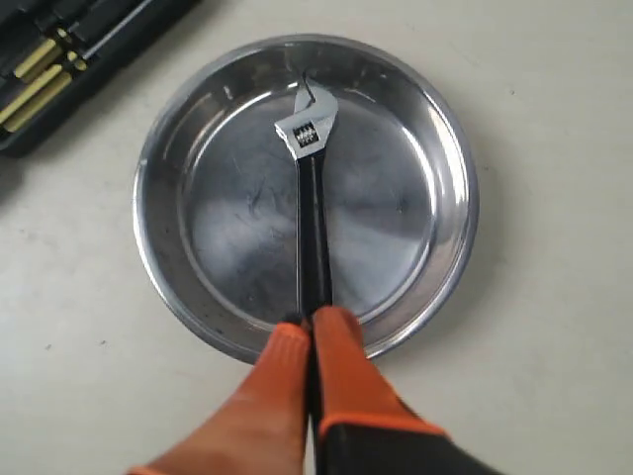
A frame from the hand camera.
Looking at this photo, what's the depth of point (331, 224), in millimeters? I'd estimate 363 millimeters.
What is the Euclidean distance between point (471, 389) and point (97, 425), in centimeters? Approximately 25.9 centimeters.
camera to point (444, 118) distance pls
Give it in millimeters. Maybe 348 millimeters.
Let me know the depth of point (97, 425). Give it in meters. 0.342 meters.
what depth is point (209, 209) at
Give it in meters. 0.373 meters, roughly.
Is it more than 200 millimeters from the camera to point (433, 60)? yep
